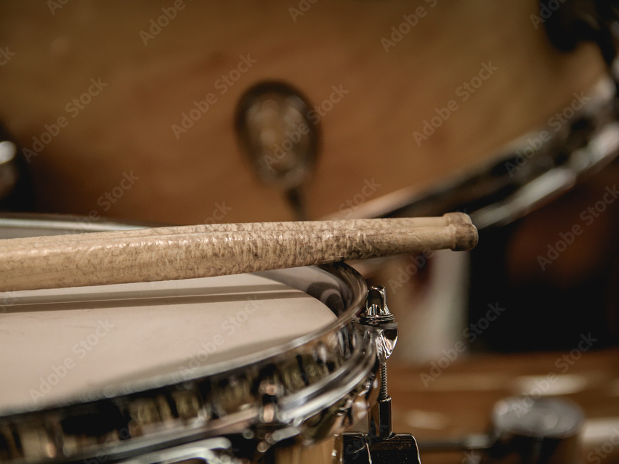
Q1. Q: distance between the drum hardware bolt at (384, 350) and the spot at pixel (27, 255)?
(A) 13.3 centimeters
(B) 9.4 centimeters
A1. (A) 13.3 centimeters

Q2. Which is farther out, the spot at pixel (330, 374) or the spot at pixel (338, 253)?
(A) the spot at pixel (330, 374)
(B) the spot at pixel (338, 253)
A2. (B) the spot at pixel (338, 253)

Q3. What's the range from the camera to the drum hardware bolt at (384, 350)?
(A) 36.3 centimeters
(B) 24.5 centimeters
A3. (B) 24.5 centimeters

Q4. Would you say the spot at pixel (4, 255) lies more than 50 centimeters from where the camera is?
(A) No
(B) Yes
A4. (A) No

